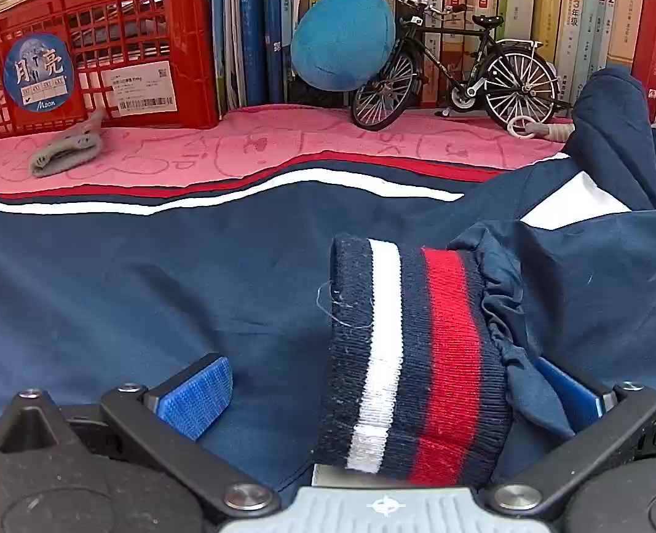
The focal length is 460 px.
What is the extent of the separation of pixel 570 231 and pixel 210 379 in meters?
0.134

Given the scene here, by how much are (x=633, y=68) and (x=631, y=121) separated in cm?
14.9

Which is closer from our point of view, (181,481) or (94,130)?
(181,481)

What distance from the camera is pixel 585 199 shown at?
18.8cm

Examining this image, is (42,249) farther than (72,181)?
No

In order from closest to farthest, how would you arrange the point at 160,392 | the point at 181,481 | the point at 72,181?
the point at 181,481, the point at 160,392, the point at 72,181

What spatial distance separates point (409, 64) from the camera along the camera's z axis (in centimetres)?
29.9

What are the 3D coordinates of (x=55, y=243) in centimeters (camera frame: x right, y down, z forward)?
(-14.4, -1.1, 21.0)

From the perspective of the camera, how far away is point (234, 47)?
1.019ft

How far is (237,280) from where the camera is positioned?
17.7cm

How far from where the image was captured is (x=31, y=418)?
0.081 meters

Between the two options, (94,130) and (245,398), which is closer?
(245,398)

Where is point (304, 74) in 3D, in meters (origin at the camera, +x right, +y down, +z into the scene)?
(-0.018, -0.128, 0.289)

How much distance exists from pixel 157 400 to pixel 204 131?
26.0 centimetres

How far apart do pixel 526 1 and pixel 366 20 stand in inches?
5.59

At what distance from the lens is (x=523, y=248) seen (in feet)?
0.497

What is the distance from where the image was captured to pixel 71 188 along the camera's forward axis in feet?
0.844

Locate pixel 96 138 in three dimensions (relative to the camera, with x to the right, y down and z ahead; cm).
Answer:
(-17.5, -9.2, 30.4)

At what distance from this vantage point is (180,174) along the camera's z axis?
0.889 feet

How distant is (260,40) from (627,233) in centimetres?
28.0

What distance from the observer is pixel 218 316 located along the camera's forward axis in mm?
166

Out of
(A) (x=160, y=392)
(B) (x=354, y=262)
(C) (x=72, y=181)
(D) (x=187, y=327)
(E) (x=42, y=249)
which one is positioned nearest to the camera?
(A) (x=160, y=392)

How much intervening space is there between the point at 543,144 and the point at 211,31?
0.254 meters
